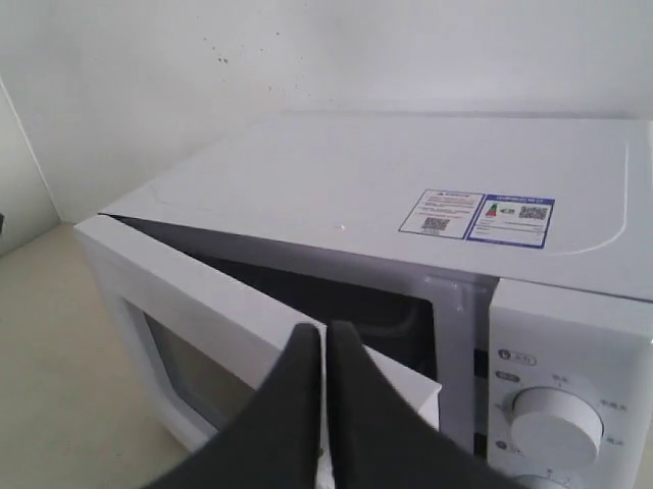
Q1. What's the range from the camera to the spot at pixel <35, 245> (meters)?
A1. about 1.050 m

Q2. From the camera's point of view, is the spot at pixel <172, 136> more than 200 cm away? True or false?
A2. false

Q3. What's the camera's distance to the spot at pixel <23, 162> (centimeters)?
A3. about 100.9 cm

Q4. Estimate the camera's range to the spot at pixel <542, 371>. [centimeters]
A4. about 27.0 cm

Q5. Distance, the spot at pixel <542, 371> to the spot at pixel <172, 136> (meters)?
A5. about 0.679 m

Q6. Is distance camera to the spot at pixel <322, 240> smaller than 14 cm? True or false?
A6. false

